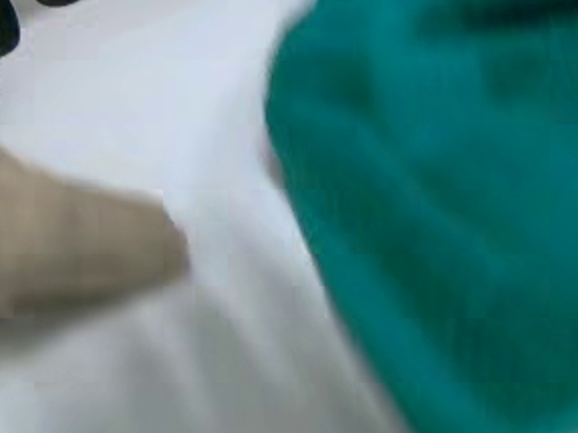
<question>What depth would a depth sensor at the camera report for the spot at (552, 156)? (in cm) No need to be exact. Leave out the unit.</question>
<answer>26</answer>
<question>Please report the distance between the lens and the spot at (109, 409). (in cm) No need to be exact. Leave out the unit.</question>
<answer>23</answer>
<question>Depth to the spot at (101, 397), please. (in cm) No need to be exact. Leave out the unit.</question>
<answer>24</answer>
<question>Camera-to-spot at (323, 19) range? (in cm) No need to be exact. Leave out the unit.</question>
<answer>37</answer>
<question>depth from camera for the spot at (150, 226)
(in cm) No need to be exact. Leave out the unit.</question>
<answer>27</answer>
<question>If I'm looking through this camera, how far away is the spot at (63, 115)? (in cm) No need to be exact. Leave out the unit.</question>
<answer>44</answer>
